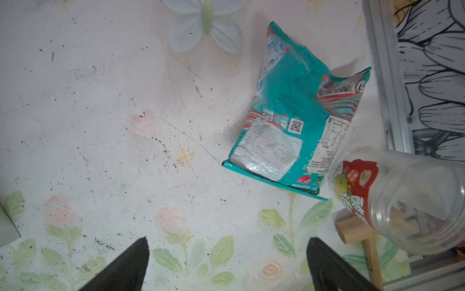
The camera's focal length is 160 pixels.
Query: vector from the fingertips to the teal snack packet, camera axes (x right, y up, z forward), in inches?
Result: [2.3, 3.2, 2.4]
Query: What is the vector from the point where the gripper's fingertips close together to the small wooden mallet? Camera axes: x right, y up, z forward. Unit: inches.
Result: [6.3, -1.8, 4.5]
